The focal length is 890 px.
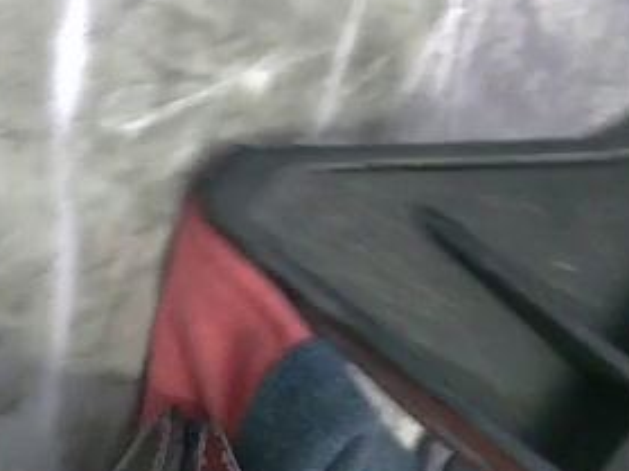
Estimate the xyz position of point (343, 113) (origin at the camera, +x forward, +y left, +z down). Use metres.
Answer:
(0.177, -0.005, -0.023)

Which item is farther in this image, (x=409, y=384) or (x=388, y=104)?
(x=388, y=104)

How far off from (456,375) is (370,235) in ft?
0.090

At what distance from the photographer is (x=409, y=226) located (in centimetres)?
14.6

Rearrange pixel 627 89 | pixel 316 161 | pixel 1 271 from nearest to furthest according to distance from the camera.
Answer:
pixel 1 271 < pixel 316 161 < pixel 627 89

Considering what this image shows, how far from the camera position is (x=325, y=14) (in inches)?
6.50

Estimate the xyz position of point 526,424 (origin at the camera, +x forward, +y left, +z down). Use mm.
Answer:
(150, -35, 32)

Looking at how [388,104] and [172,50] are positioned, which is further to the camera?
[388,104]

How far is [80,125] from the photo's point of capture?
128 millimetres

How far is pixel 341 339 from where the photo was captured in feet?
0.496

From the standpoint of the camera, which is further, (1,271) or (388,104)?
(388,104)

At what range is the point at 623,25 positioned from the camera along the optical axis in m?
0.268

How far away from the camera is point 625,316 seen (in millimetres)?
156

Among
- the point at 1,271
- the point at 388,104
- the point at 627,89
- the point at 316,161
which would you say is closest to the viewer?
the point at 1,271

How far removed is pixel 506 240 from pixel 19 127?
3.14 inches

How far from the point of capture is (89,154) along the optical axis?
0.131m

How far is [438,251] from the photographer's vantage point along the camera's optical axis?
14.7 centimetres

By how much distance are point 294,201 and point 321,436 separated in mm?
52

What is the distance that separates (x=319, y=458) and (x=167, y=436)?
50 mm

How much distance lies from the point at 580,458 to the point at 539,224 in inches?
1.55

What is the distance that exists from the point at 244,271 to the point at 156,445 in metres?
0.043

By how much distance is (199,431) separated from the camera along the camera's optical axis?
0.433 feet

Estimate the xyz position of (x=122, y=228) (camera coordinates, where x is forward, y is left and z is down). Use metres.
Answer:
(0.139, 0.031, -0.001)
